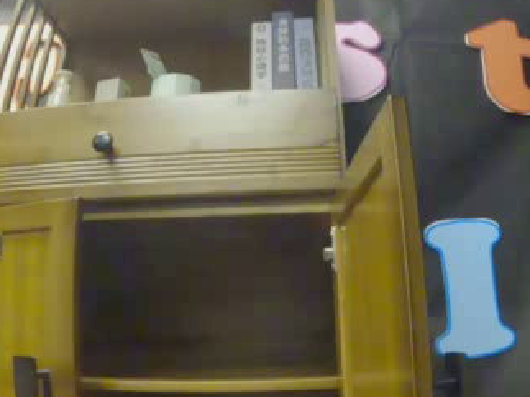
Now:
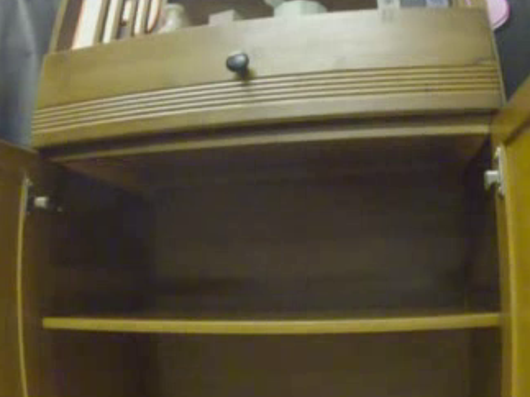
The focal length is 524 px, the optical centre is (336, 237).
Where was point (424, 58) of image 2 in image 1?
[271, 140]
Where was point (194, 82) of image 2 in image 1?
[65, 158]
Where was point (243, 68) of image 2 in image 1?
[108, 147]
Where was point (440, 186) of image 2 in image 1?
[305, 251]
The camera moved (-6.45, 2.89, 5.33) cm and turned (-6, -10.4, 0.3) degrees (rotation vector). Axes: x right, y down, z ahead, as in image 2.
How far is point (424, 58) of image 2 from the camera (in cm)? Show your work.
In image 1: (271, 140)
Lens distortion: too large to triangulate
Depth by eye ≈ 57.4 cm
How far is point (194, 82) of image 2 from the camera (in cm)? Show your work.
In image 1: (65, 158)
Lens distortion: too large to triangulate
Depth by eye ≈ 58.5 cm
